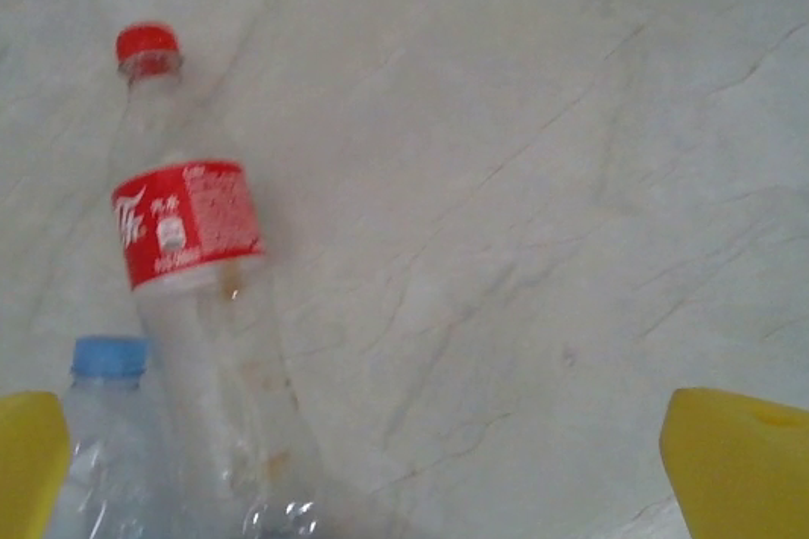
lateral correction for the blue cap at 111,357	left
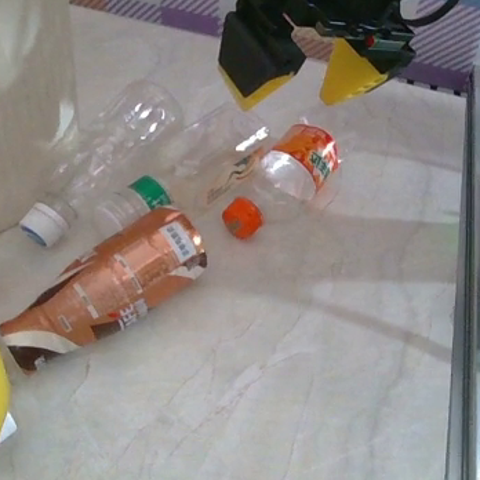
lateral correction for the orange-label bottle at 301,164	right
